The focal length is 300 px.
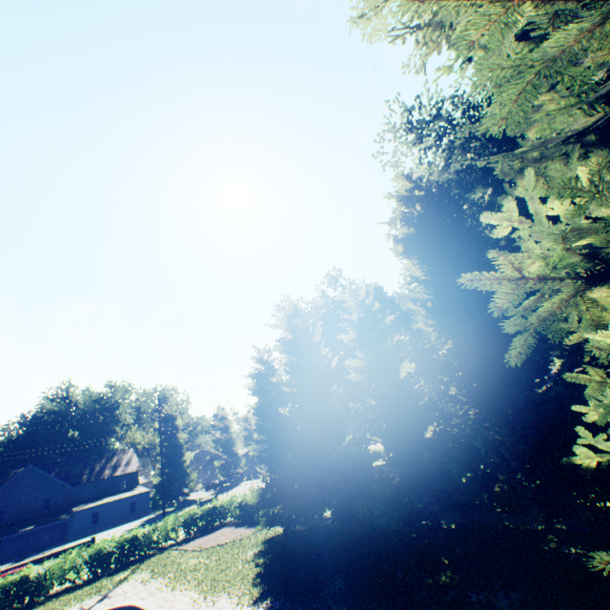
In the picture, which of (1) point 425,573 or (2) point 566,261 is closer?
(2) point 566,261

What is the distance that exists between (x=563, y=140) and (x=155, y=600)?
21.9 metres

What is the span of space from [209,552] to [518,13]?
2529cm

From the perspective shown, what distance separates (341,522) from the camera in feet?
50.6

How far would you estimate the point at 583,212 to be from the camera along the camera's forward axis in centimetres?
310

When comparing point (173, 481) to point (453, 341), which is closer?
point (453, 341)

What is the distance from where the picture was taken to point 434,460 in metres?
12.7

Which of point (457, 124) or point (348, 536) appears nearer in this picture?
point (348, 536)

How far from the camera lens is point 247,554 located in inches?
662

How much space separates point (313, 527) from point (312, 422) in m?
7.45

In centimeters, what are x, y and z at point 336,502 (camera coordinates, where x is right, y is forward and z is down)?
(181, 1728, 1121)

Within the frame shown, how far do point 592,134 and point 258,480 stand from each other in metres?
62.7

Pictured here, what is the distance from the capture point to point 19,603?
1819cm

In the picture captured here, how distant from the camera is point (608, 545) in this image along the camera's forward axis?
358 inches

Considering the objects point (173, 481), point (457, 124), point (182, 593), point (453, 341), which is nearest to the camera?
point (453, 341)

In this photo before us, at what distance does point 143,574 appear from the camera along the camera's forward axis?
60.3 ft

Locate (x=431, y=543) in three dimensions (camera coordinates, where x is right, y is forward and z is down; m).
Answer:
(5.07, 12.25, 9.59)

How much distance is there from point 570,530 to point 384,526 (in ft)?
26.6

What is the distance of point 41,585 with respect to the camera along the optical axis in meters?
18.5

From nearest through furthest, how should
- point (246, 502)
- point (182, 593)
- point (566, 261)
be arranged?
point (566, 261) < point (182, 593) < point (246, 502)

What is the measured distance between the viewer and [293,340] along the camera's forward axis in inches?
755

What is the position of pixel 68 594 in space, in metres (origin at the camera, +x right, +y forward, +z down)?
(-14.04, 18.08, 17.15)

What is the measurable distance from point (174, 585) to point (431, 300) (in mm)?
18469
